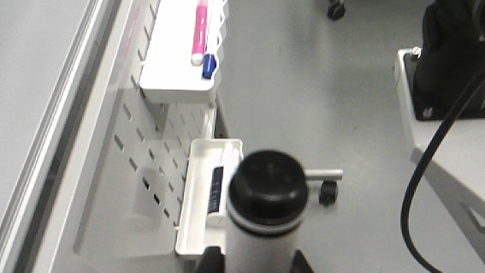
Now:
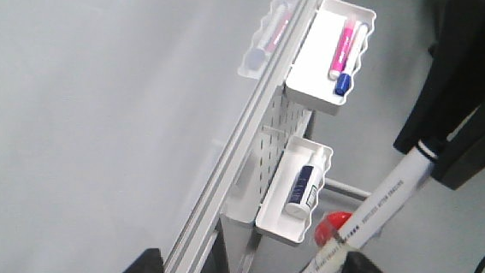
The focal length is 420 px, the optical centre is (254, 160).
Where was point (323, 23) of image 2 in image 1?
[173, 8]
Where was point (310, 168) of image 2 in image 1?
[221, 168]
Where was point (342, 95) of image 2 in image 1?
[210, 78]
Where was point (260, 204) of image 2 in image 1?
[176, 228]
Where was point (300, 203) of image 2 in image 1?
[219, 210]
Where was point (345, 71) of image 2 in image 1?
[207, 51]
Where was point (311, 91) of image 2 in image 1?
[174, 84]
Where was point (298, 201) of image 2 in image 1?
[216, 209]
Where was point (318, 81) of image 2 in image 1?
[184, 72]
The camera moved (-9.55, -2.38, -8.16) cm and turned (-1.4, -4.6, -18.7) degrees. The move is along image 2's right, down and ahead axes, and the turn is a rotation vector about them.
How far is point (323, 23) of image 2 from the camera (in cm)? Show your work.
Match in image 1: (173, 8)
Lens distortion: small
With the camera's turn undone = (173, 8) rotated by (1.4, 4.6, 18.7) degrees = (261, -15)
Shift in x = 261 - 323 = -62 px
Pixels from centre = 261 - 254 = 7 px
Depth = (focal length · move right - pixels from centre · move ahead) / shift = (420 · (-9.55) - 7 · (-8.16)) / (-62) = (-4011 - (-57.12)) / (-62) = -3953.88 / (-62) = 63.8 cm
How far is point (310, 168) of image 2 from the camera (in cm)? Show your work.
Match in image 1: (221, 168)
Lens distortion: small
With the camera's turn undone = (221, 168) rotated by (1.4, 4.6, 18.7) degrees = (255, 152)
Shift in x = 255 - 310 = -55 px
Pixels from centre = 255 - 254 = 1 px
Depth = (focal length · move right - pixels from centre · move ahead) / shift = (420 · (-9.55) - 1 · (-8.16)) / (-55) = (-4011 - (-8.16)) / (-55) = -4002.84 / (-55) = 72.8 cm
